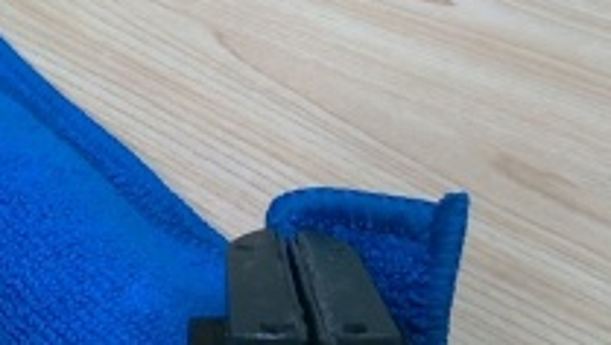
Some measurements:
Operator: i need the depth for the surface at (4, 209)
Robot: 127 mm
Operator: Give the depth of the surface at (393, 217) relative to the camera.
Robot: 110 mm
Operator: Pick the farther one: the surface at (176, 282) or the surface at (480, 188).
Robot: the surface at (480, 188)
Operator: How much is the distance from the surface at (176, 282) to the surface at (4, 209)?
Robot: 41 mm
